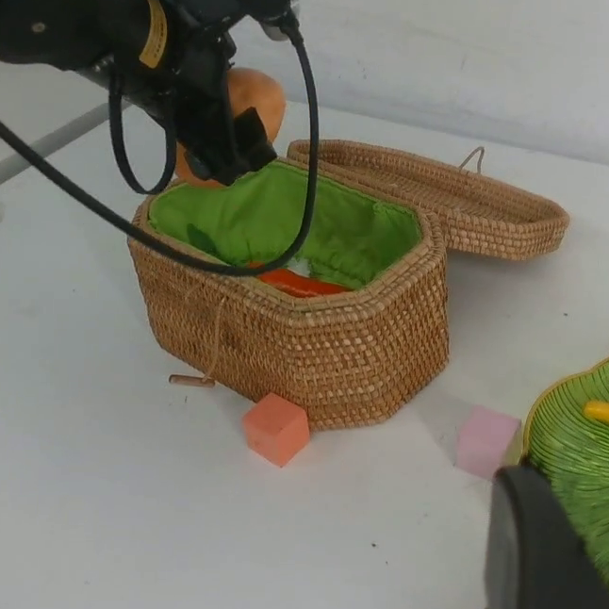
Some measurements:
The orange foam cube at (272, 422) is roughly 48 mm across.
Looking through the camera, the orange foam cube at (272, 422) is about 634 mm away.
